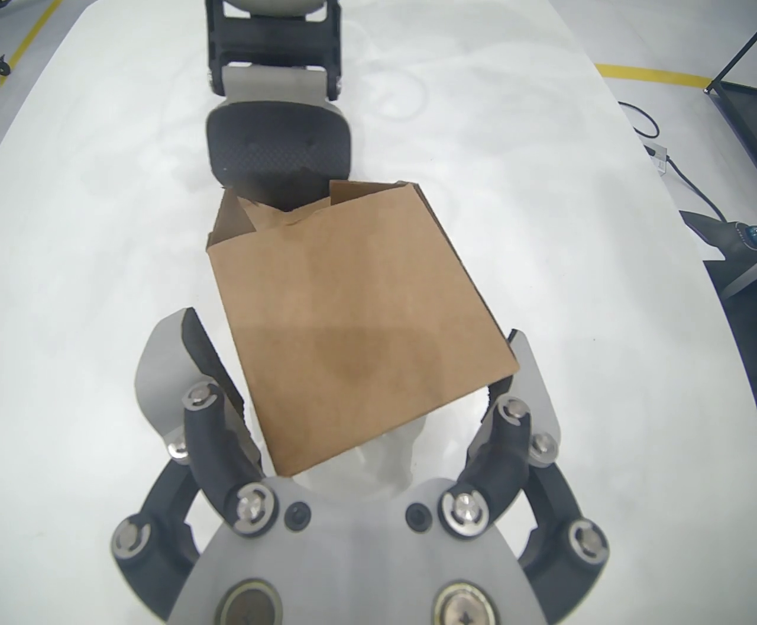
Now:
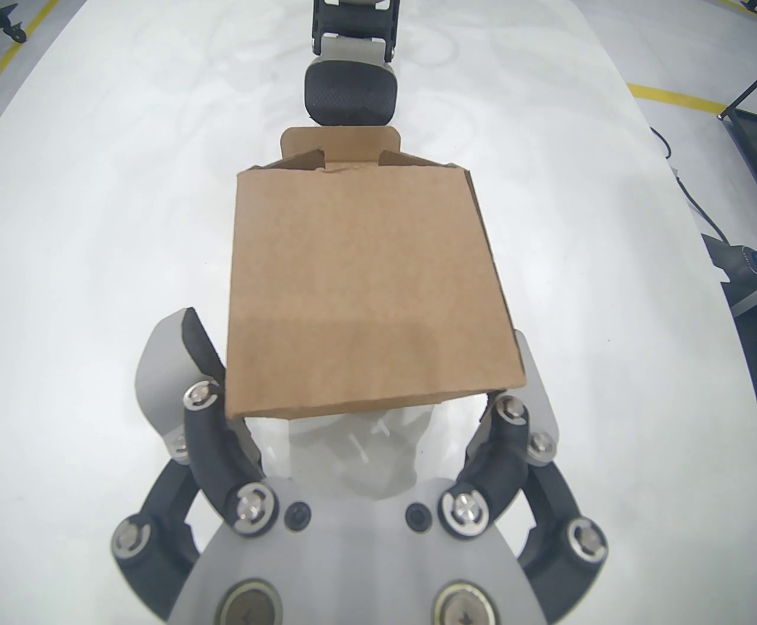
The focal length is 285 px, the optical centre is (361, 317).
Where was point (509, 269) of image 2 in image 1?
[492, 276]
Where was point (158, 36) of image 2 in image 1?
[137, 74]
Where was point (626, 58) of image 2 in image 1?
[606, 40]
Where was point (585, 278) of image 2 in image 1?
[568, 278]
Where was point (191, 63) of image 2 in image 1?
[170, 98]
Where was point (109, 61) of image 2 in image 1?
[91, 103]
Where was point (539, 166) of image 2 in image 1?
[516, 169]
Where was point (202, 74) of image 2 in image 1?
[182, 109]
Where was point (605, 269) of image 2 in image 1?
[588, 267]
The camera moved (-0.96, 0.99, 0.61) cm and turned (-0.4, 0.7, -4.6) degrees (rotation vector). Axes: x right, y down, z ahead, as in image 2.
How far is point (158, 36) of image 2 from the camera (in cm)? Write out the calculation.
In image 1: (137, 74)
Lens distortion: too large to triangulate
Depth ≈ 23.7 cm
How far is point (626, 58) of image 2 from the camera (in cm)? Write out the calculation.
In image 1: (606, 40)
Lens distortion: too large to triangulate
Depth ≈ 124.4 cm
